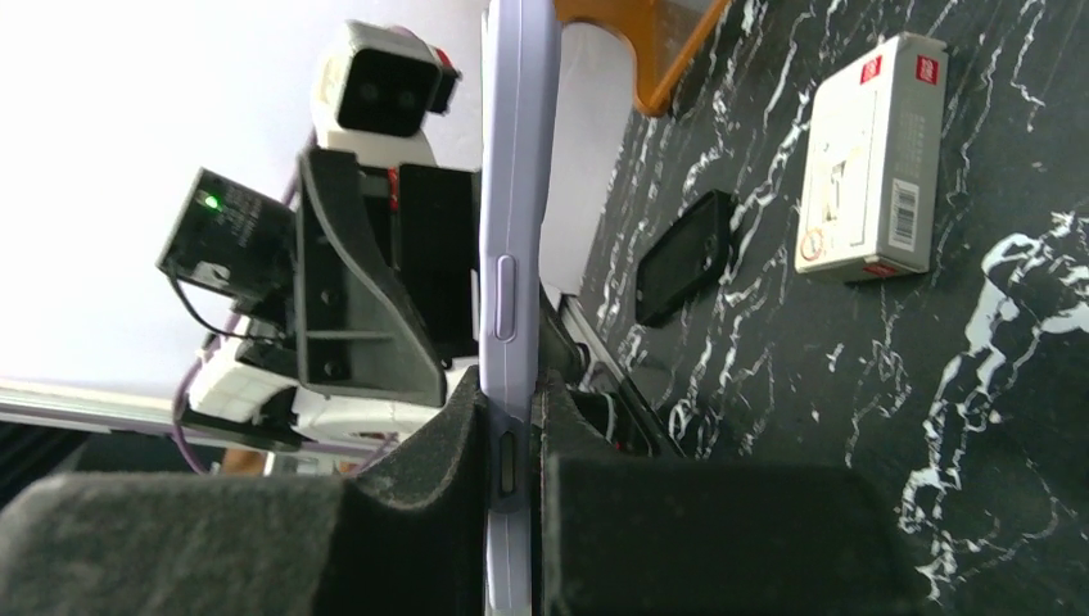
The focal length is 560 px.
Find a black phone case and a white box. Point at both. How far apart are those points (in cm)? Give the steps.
Black phone case: pixel (686, 259), depth ≈ 49.3 cm
White box: pixel (879, 103), depth ≈ 26.5 cm
Gap in the image plane ≈ 6.4 cm
Depth gap = 49.3 - 26.5 = 22.8 cm
Straight-line distance = sqrt(gap in the image plane^2 + depth gap^2) = sqrt(6.4^2 + 22.8^2) = 23.7 cm
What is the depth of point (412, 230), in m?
0.257
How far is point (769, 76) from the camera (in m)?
0.426
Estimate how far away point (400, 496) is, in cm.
6.8
